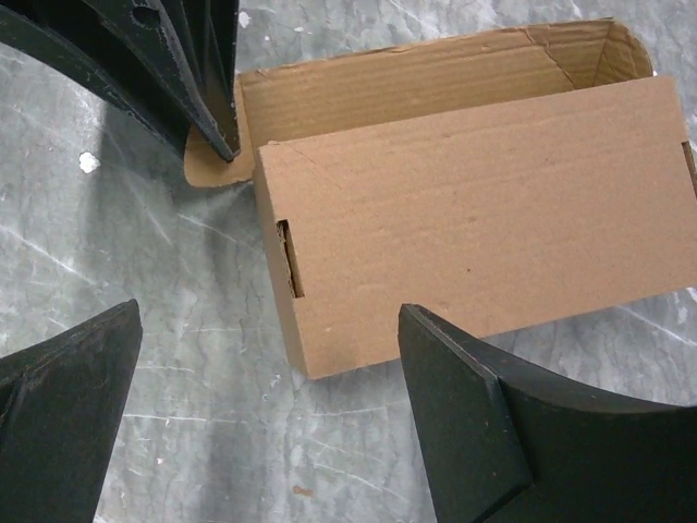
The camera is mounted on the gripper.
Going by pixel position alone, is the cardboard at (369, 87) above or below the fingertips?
In the picture, the cardboard at (369, 87) is above the fingertips.
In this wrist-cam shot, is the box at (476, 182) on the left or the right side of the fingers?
Pretty sure it's right.
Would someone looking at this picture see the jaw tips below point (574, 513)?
No.
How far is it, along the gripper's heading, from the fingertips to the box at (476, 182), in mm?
Roughly 63 millimeters ahead of the tips.
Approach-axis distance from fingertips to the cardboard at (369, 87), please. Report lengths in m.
0.123 meters or so.
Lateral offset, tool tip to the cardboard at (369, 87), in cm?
Maybe 4.4 centimeters right.
